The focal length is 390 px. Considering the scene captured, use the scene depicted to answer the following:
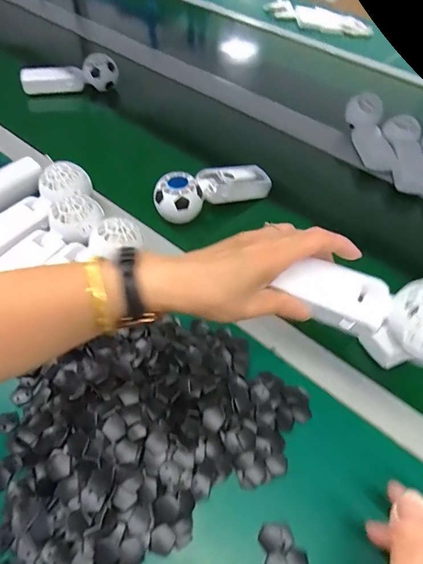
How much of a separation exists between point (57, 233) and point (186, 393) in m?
0.238

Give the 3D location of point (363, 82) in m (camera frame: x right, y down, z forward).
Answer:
(0.678, -0.890, 1.724)

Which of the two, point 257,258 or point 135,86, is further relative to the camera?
point 135,86

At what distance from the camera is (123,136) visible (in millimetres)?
779

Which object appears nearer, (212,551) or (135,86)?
(212,551)

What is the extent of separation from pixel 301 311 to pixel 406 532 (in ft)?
0.520

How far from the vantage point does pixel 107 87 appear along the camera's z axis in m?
0.759

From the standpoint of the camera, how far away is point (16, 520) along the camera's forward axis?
285 mm

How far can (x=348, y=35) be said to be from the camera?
1.131 meters

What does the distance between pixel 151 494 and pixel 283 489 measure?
12.2 cm

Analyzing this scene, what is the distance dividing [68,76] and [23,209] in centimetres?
39.2

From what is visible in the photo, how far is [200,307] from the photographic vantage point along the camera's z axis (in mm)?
276

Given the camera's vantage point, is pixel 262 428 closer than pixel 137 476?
No

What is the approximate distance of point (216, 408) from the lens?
340 millimetres

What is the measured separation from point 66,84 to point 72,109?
46mm

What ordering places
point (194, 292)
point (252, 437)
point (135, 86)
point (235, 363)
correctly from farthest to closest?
point (135, 86) → point (235, 363) → point (252, 437) → point (194, 292)

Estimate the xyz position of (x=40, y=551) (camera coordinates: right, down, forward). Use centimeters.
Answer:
(-12.4, 19.6, 28.1)

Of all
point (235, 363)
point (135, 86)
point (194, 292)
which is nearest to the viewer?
point (194, 292)

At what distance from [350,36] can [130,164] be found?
815 millimetres

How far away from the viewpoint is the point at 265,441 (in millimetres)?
336

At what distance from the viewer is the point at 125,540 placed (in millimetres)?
280

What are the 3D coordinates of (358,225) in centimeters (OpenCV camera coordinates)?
(26.8, -10.4, 70.6)

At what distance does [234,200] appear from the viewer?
537mm
